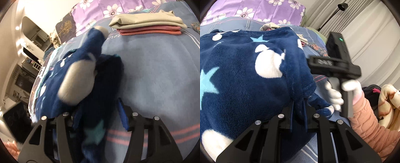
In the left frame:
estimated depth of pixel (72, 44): 29.1 in
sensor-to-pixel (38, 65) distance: 133.8 in
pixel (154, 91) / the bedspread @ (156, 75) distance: 1.1 in
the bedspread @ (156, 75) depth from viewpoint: 3.8 in
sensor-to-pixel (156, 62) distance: 4.2 in
